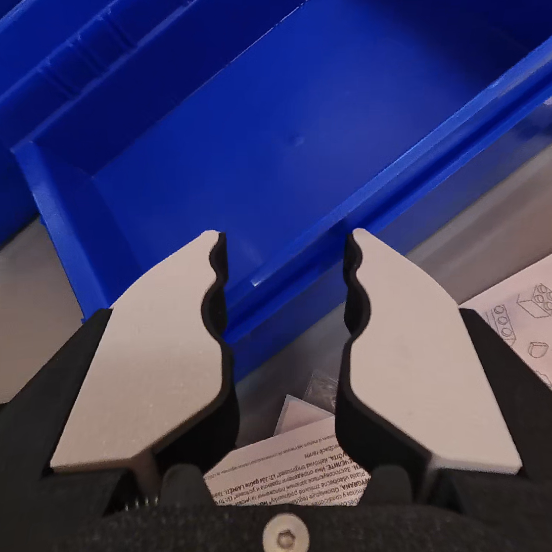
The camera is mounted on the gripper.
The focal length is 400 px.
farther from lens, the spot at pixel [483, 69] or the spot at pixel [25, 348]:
The spot at pixel [25, 348].
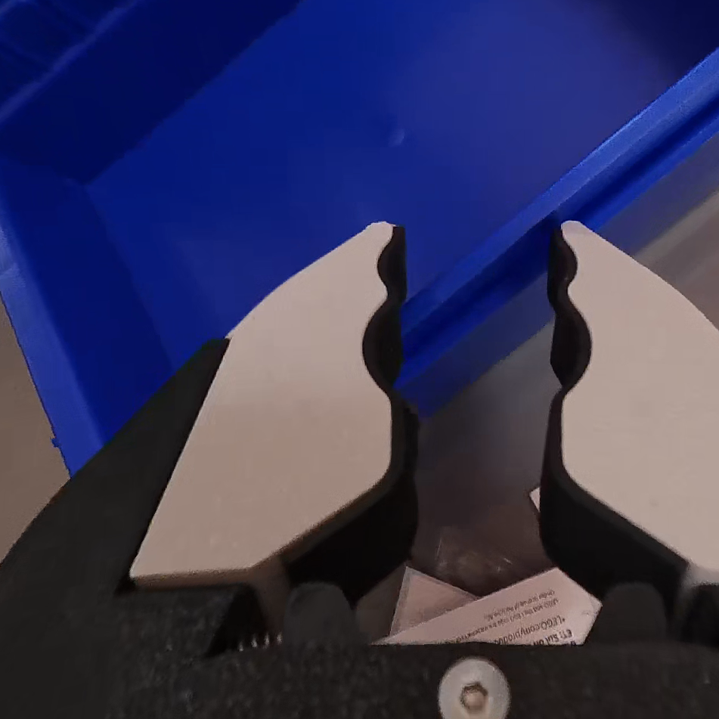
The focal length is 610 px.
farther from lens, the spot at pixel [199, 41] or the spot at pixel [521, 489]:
The spot at pixel [199, 41].
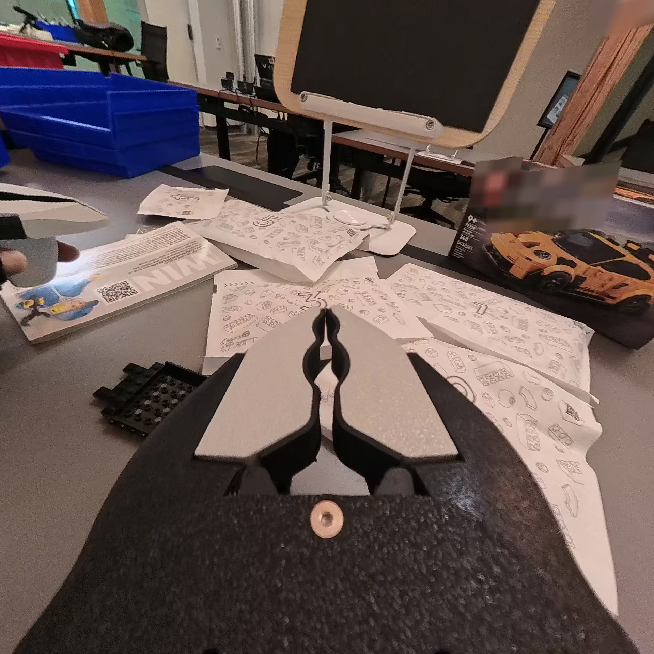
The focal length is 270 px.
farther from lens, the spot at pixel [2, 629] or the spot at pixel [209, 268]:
The spot at pixel [209, 268].
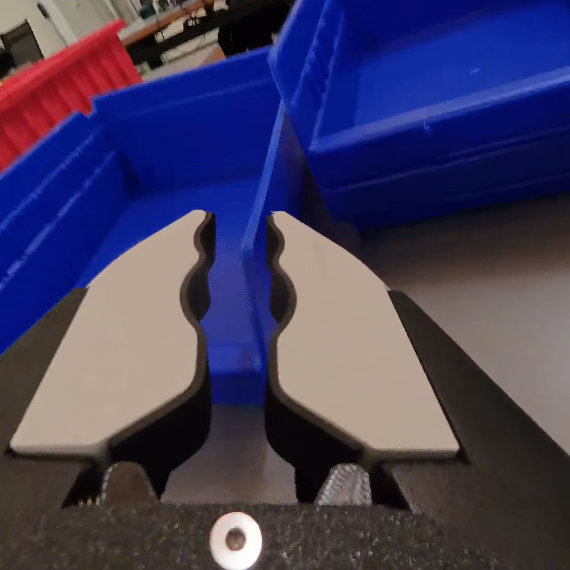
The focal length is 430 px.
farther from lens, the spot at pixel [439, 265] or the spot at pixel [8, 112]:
The spot at pixel [8, 112].
